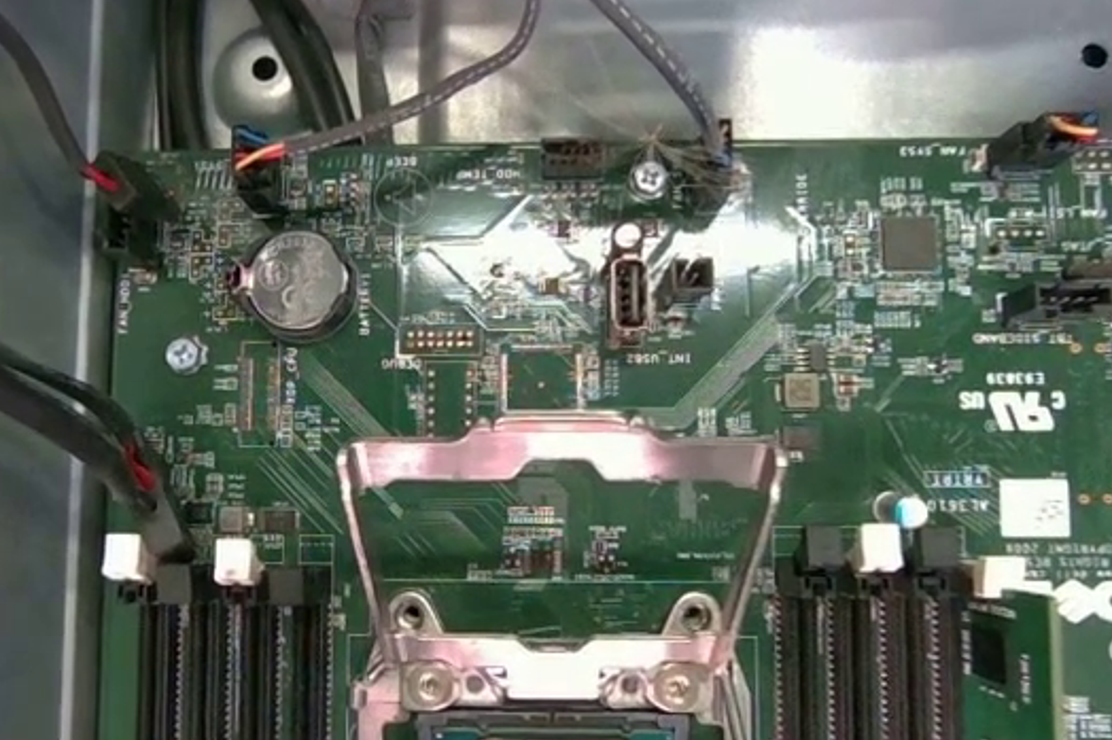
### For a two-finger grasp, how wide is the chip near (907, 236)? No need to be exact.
1 cm

